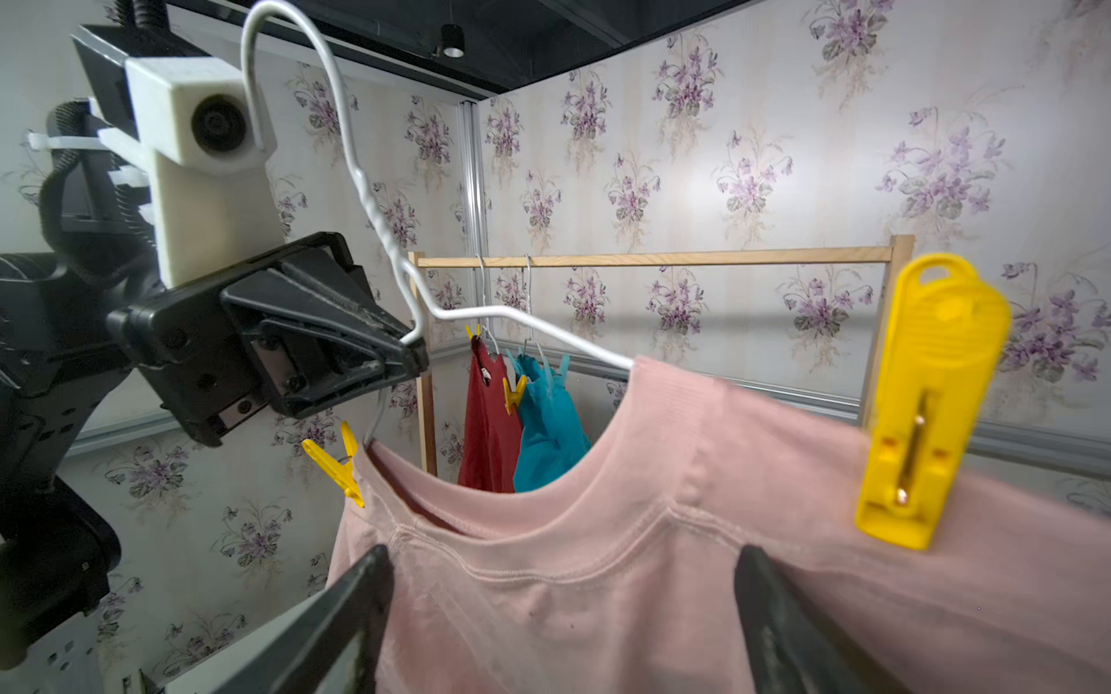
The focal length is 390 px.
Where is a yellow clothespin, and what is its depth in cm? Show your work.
Position in the image: (951, 316)
Edge pixels: (883, 539), (965, 261)
Apparent size = √((965 - 883)² + (539 - 261)²) = 290 px
Real size ≈ 5.3 cm
Distance from the camera = focal length · real size / apparent size = 390 · 5.3 / 290 = 7.1 cm
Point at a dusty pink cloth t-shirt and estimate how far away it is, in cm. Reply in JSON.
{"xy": [565, 586], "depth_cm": 13.1}
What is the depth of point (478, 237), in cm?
101.0
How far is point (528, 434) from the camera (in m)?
0.439
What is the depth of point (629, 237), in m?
0.776
